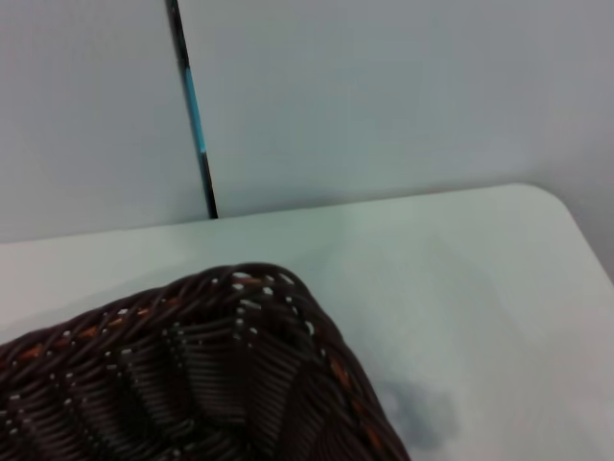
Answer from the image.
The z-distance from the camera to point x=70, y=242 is fifty-two centimetres.
